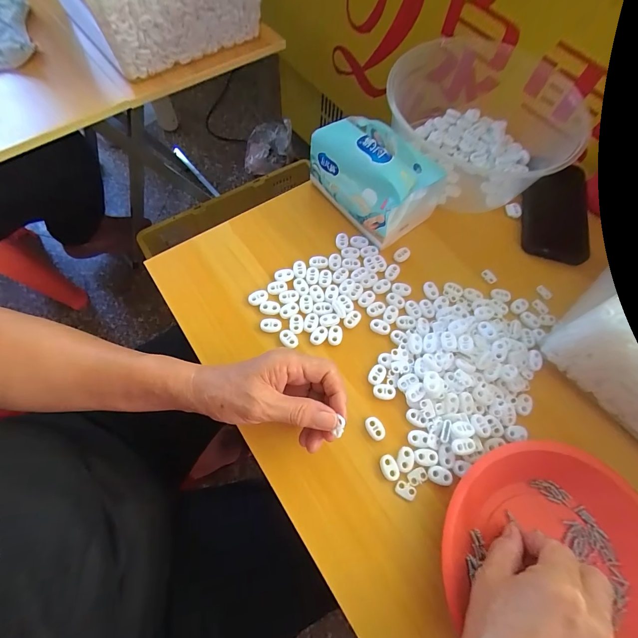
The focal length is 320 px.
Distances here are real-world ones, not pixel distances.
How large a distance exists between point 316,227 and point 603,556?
0.43m

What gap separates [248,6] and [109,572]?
74.0 cm

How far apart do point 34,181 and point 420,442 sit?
0.92 metres

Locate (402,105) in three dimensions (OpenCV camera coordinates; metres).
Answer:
(0.169, -0.435, 0.643)

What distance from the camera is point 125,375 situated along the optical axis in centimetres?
27.8

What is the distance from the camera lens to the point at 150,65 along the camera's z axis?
48.3 centimetres

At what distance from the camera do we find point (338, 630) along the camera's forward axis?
0.66m

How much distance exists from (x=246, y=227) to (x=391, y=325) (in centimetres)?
21.8

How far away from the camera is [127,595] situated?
28.0cm

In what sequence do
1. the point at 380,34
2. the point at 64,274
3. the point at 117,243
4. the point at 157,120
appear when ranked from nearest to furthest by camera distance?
the point at 380,34 → the point at 117,243 → the point at 64,274 → the point at 157,120

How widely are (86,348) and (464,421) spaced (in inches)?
14.13

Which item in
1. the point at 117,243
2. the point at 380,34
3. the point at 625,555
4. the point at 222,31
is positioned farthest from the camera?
the point at 117,243

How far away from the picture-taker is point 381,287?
0.37m

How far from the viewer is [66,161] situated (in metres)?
0.68

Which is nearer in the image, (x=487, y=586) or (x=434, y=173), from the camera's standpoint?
(x=487, y=586)

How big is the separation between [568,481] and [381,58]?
76.9 cm

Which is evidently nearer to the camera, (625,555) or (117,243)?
(625,555)

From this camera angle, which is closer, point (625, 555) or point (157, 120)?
point (625, 555)

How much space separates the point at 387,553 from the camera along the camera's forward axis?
277 mm

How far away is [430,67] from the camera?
21.45 inches

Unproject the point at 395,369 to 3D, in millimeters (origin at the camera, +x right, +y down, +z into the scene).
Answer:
(80, 52, 328)

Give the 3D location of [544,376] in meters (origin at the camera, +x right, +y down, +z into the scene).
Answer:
(0.255, 0.065, 0.357)

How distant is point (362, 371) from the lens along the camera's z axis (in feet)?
1.08
